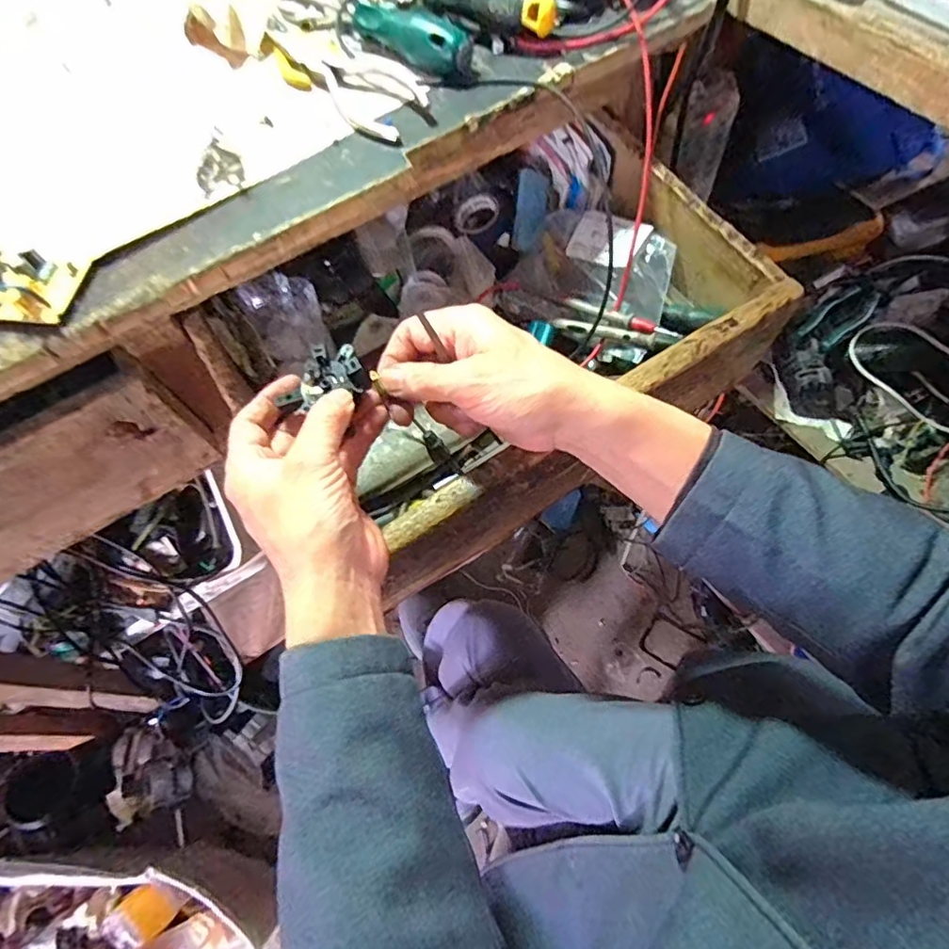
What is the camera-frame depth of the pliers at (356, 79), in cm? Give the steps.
Opposite edges: (270, 20), (401, 142)
Actual size across the line of sight ≈ 12.6 cm
Size in the image = √((401 − 270)² + (142 − 20)²) = 179 px
Focal length ≈ 570 px
Distance = focal length × actual size / size in the image = 570 × 12.6 / 179 = 40.1 cm
